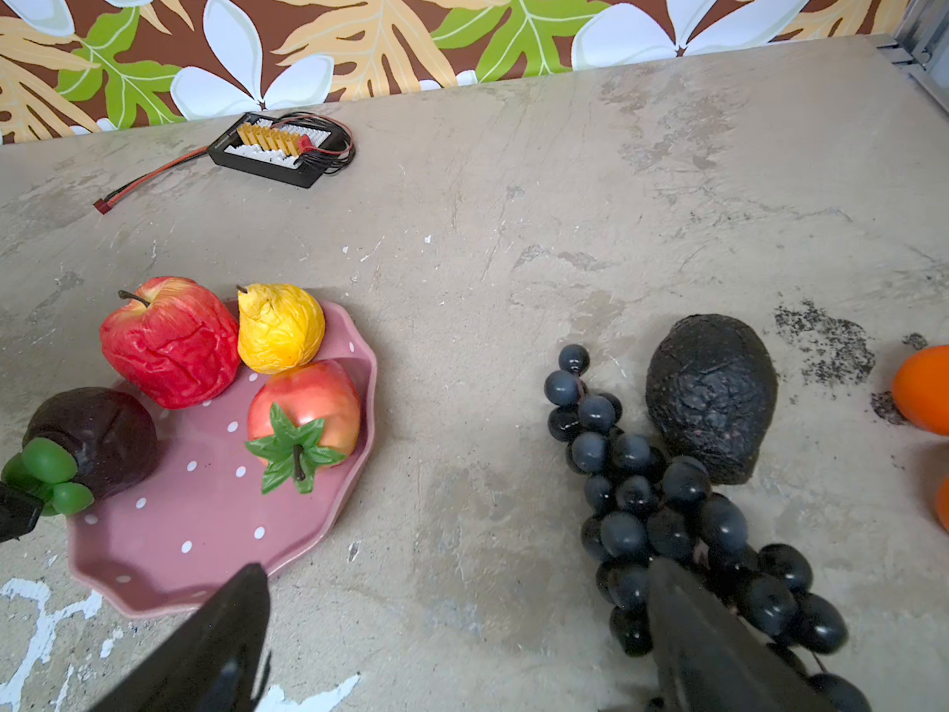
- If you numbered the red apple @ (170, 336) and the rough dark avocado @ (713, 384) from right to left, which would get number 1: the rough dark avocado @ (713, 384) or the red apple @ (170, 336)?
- The rough dark avocado
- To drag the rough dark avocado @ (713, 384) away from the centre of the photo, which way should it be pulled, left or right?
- Right
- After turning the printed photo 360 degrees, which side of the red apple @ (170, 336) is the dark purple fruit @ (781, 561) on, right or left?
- Right
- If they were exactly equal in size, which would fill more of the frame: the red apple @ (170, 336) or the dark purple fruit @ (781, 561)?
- The dark purple fruit
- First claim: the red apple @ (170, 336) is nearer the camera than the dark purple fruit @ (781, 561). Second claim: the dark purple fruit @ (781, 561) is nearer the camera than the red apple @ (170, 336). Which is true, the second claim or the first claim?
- The second claim
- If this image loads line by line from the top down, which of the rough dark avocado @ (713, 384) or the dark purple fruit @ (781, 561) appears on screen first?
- The rough dark avocado
